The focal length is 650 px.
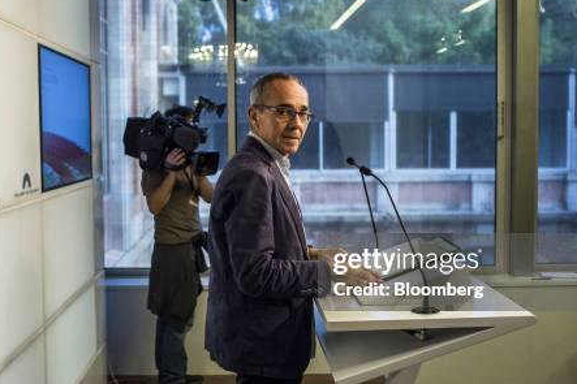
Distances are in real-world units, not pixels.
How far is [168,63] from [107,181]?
763 mm

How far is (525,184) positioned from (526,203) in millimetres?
110

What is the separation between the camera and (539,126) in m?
3.76

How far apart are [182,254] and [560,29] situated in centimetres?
242

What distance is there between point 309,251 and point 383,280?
0.28 metres

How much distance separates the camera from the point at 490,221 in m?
3.82

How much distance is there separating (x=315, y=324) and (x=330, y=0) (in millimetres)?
2282

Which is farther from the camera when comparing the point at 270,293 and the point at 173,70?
the point at 173,70

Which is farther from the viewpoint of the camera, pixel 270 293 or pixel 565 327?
pixel 565 327

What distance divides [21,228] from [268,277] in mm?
1024

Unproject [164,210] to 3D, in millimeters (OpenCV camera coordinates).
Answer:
(-596, 88, 3104)

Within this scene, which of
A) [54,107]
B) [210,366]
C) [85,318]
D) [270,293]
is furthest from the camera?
[210,366]

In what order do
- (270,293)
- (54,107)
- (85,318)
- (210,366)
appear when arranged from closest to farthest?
(270,293) < (54,107) < (85,318) < (210,366)

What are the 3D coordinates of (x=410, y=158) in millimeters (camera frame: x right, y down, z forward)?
(700, -195, 3788)

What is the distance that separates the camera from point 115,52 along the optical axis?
3.62 metres

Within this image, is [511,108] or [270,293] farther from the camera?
[511,108]

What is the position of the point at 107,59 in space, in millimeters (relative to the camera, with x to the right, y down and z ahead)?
(-1022, -750, 3607)

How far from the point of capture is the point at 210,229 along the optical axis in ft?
5.67

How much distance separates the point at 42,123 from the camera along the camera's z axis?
7.61 feet

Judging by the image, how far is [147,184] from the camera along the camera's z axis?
305 cm

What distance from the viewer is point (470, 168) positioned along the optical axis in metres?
3.79

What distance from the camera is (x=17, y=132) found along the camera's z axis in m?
2.07

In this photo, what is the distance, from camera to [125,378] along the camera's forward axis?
3.56m
